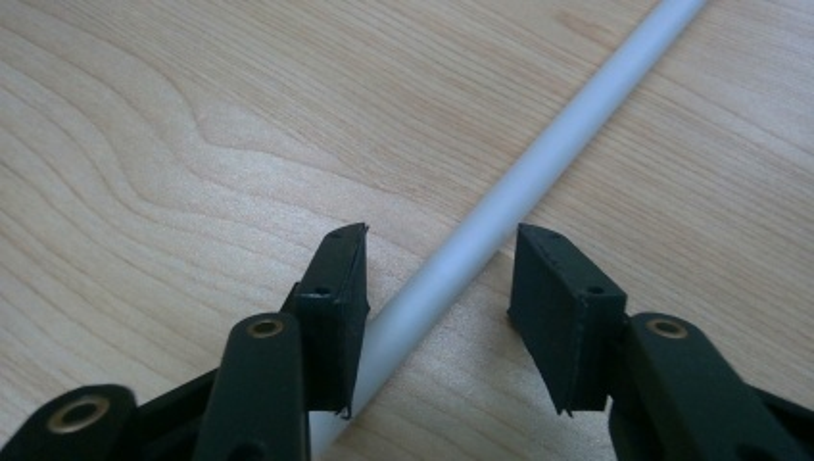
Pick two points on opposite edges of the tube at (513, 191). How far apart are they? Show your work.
Actual span ≈ 1.1 cm
Edge pixels: (502, 181), (532, 208)
Span in the image = sqrt((532 - 502)^2 + (208 - 181)^2) = 40 px
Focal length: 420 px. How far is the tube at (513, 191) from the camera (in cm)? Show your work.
Distance from the camera = focal length * actual span / span in the image = 420 * 1.1 / 40 = 11.6 cm
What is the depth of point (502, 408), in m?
0.101
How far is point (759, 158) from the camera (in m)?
0.128
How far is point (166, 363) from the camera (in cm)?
10.4
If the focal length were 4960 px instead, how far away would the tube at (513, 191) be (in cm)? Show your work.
Distance from the camera = focal length * actual span / span in the image = 4960 * 1.1 / 40 = 136.4 cm
